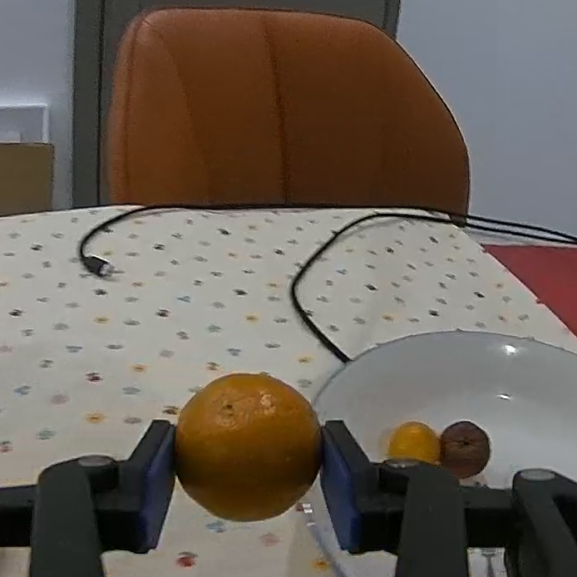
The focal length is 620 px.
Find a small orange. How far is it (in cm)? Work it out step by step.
Pixel: (246, 436)
Edges: (247, 374), (247, 520)
Size in the image = 520 − 374 = 146 px
Real size ≈ 3.4 cm
Distance from the camera = focal length × real size ÷ size in the image = 620 × 3.4 ÷ 146 = 14.4 cm
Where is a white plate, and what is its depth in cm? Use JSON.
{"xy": [555, 410], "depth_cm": 29.0}
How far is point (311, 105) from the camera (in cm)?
68.8
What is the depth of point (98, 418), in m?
0.28
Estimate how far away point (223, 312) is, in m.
0.38
